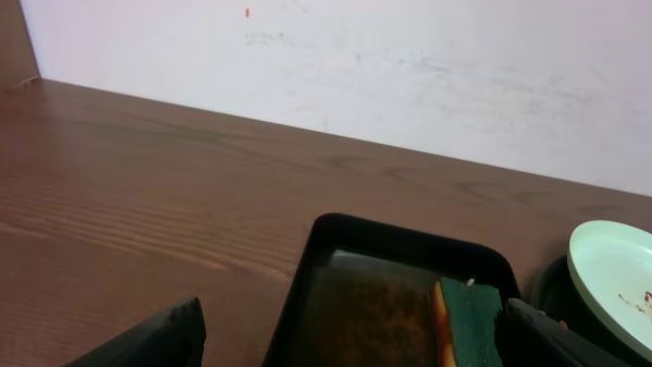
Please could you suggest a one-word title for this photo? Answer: Tabletop
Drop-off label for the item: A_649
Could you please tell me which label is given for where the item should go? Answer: The drop-off label is A_649.
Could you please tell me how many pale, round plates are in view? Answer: Just one
Operator question: is the sponge at pixel (470,332) on the right of the gripper? Reply YES or NO. Answer: YES.
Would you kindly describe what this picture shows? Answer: A wrist or gripper camera looks over a brown wood-grain table against a white wall, with a black tray holding a green and yellow item that looks like a sponge, and a pale dish at the right edge.
